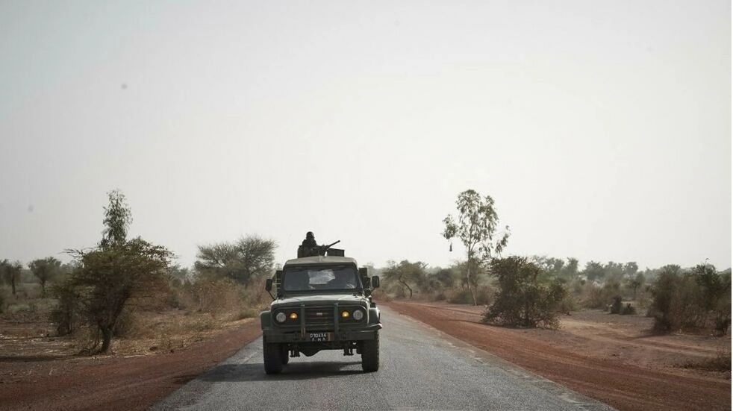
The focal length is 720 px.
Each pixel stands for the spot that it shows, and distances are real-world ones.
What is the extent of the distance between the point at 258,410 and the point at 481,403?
3248mm

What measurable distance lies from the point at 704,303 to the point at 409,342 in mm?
18858

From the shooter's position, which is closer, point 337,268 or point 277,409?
point 277,409

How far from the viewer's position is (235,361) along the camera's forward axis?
17.0 m

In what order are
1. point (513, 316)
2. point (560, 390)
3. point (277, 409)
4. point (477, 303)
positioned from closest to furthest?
point (277, 409)
point (560, 390)
point (513, 316)
point (477, 303)

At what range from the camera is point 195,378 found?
46.0ft

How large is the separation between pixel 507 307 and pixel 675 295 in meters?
8.97

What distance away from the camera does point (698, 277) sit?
38000 millimetres

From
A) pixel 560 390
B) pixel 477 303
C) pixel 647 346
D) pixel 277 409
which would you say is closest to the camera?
pixel 277 409

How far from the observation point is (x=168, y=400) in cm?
1108

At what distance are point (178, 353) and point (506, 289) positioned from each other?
22.1 meters

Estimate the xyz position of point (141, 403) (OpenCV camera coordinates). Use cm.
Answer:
(-346, 305, 1112)

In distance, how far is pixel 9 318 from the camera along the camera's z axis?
42.2 m

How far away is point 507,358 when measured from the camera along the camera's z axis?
1883 cm

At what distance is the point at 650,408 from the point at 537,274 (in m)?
29.2

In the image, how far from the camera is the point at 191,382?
1327cm

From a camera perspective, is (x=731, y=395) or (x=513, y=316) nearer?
(x=731, y=395)

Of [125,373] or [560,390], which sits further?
[125,373]

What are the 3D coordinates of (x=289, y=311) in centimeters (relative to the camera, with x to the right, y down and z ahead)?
(-149, 207, 1410)

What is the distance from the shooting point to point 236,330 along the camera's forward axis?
31547 mm

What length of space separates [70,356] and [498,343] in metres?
13.9

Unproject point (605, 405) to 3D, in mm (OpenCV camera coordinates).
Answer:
(3565, 2981, 10781)

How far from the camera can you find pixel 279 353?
1417cm
